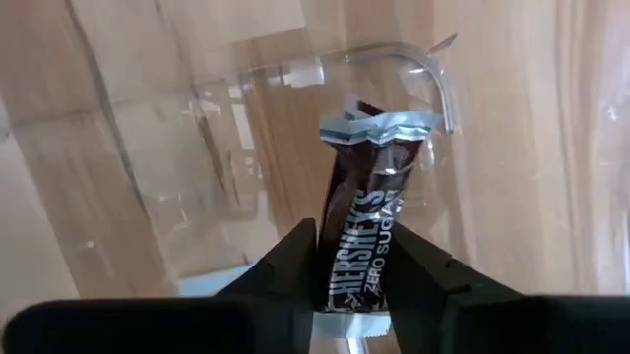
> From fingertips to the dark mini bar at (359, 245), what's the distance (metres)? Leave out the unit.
0.028
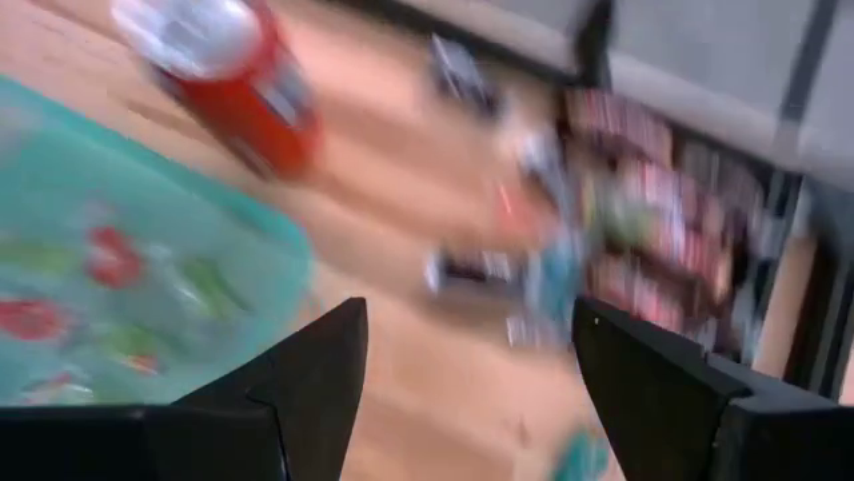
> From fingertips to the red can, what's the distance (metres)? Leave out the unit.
0.161
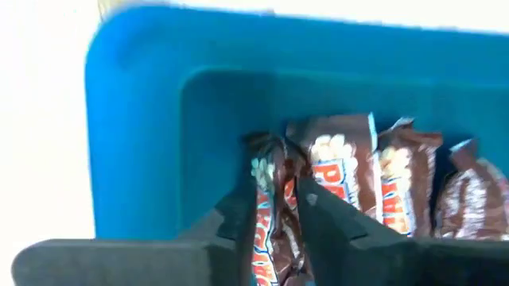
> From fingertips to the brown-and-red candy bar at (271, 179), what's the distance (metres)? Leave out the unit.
0.006
